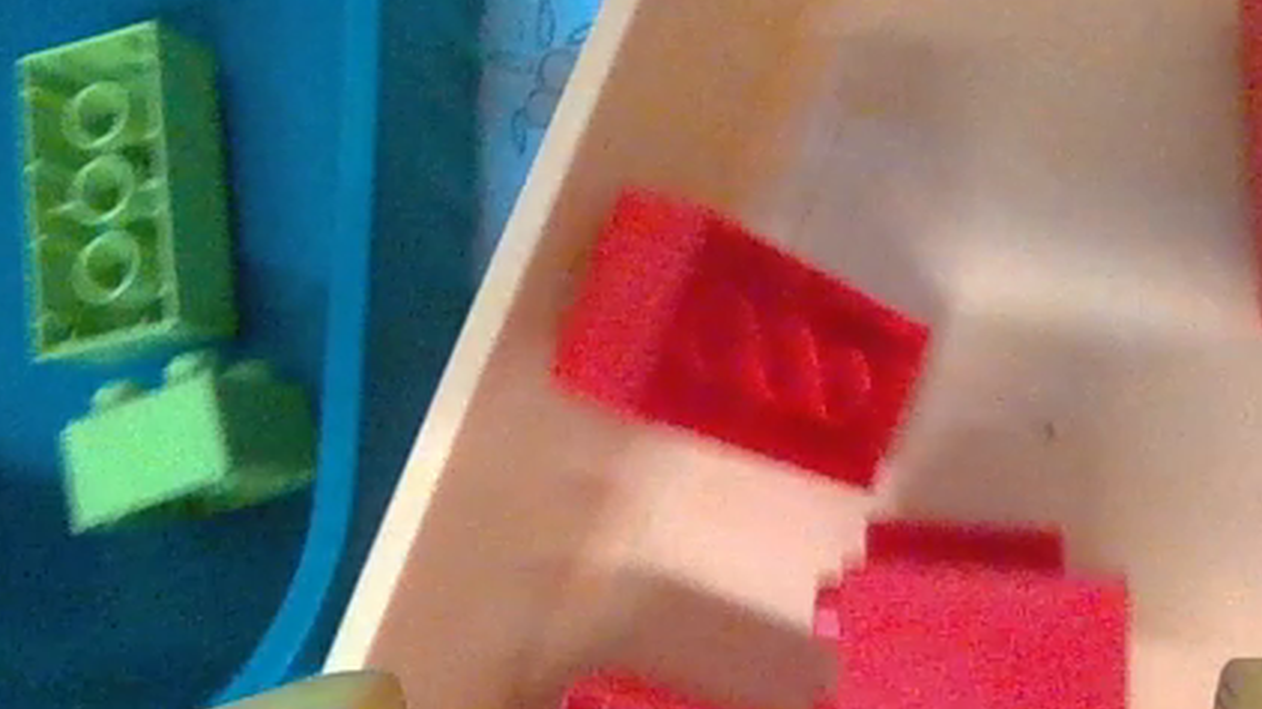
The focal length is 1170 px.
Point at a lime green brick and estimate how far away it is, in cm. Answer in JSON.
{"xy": [127, 207], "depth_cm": 22.9}
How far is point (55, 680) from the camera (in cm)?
22.7
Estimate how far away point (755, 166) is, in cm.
22.0
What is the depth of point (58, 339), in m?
0.23
